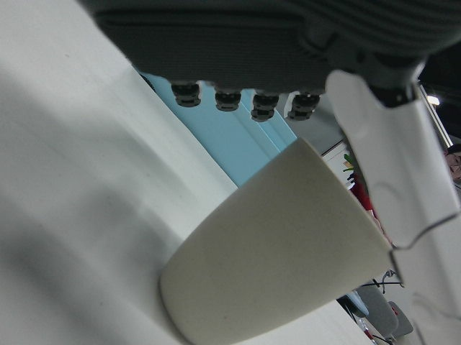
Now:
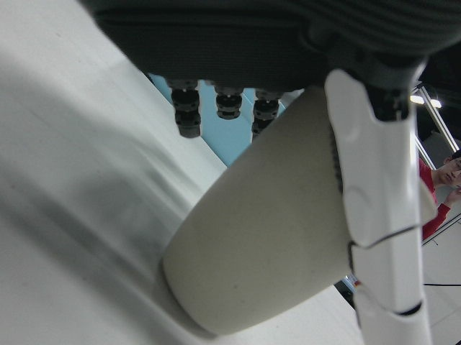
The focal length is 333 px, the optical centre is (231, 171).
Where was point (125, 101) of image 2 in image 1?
[130, 117]
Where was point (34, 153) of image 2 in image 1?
[54, 186]
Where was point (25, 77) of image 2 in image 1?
[42, 110]
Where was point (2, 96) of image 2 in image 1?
[25, 133]
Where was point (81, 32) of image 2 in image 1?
[87, 49]
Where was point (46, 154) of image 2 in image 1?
[64, 185]
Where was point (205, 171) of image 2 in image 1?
[204, 180]
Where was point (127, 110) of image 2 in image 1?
[132, 126]
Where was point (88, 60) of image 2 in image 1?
[95, 78]
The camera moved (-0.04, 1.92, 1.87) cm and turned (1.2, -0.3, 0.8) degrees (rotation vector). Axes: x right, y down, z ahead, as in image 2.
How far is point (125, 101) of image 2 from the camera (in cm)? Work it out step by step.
Match in image 1: (130, 117)
Lens distortion: small
Without the rotation = (130, 117) rotated by (-1.2, 0.3, -0.8) degrees = (132, 126)
Shift in y = 126 - 101 = 25 px
Pixels from centre = 126 - 171 = -45 px
Depth = (focal length * move down - pixels from centre * move ahead) / shift = (333 * 1.92 - (-45) * 1.87) / 25 = (639.36 - (-84.15)) / 25 = 723.51 / 25 = 28.9 cm
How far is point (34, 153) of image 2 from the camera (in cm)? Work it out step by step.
Match in image 1: (54, 186)
Lens distortion: small
Without the rotation = (54, 186) rotated by (-1.2, 0.3, -0.8) degrees = (56, 195)
Shift in y = 195 - 153 = 42 px
Pixels from centre = 195 - 171 = 24 px
Depth = (focal length * move down - pixels from centre * move ahead) / shift = (333 * 1.92 - 24 * 1.87) / 42 = (639.36 - 44.88) / 42 = 594.48 / 42 = 14.2 cm
